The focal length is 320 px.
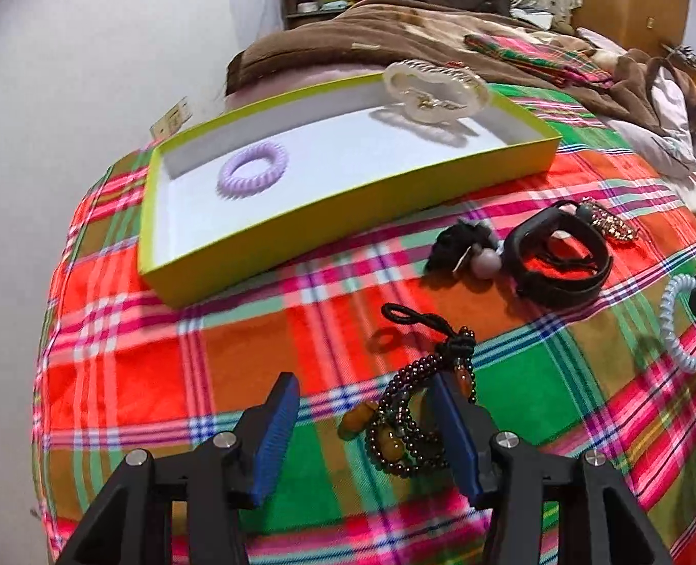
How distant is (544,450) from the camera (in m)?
0.096

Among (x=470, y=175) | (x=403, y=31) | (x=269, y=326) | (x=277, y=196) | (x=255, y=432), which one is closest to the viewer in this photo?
(x=255, y=432)

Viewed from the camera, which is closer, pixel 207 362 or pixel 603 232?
pixel 207 362

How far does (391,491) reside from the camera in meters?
0.098

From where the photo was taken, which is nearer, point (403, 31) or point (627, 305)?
point (627, 305)

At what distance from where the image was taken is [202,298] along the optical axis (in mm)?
149

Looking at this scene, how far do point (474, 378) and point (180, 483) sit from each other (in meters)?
0.113

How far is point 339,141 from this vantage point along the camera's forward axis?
0.224 m

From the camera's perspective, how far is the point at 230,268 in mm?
143

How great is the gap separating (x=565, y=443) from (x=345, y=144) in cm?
23.1

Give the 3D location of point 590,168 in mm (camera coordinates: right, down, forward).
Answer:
(208, -103, 199)

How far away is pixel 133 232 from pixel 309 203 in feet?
0.500

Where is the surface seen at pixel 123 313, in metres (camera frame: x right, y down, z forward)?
(-0.130, 0.016, 0.147)

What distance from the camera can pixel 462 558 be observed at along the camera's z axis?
0.078 meters

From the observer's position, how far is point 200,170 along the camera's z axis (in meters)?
0.226

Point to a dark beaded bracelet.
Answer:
(410,432)

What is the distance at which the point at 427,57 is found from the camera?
0.395m

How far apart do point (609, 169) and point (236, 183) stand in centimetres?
31.5
